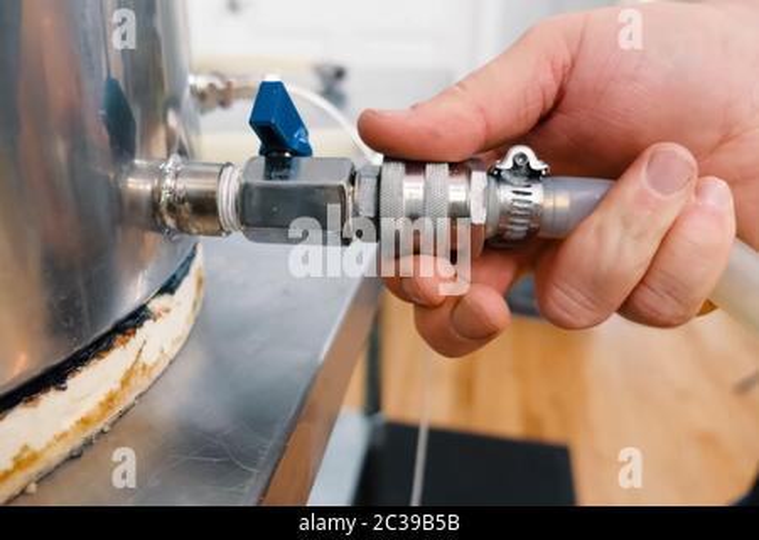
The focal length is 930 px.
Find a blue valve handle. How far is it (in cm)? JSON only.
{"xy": [279, 122], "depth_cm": 30.9}
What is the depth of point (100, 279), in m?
0.29
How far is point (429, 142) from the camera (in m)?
0.34
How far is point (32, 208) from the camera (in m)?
0.27
